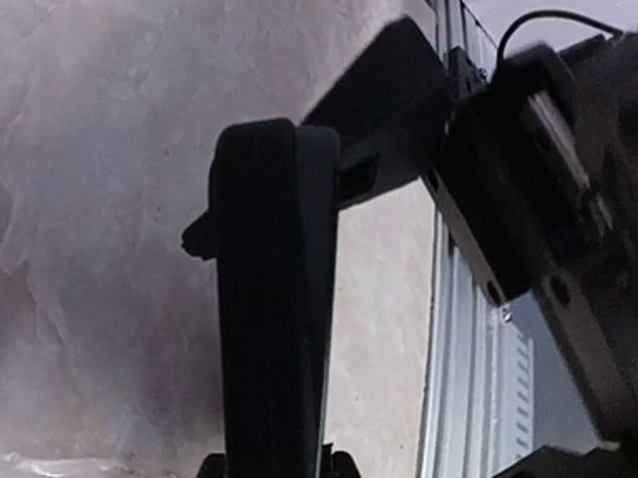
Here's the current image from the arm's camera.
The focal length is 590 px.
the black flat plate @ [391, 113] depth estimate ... 0.13 m.
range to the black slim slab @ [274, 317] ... 0.07 m.
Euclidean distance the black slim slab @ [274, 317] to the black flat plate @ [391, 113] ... 0.07 m.
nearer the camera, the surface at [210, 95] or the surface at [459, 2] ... The surface at [210, 95].
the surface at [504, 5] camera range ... 0.56 m.
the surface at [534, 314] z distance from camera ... 0.42 m.
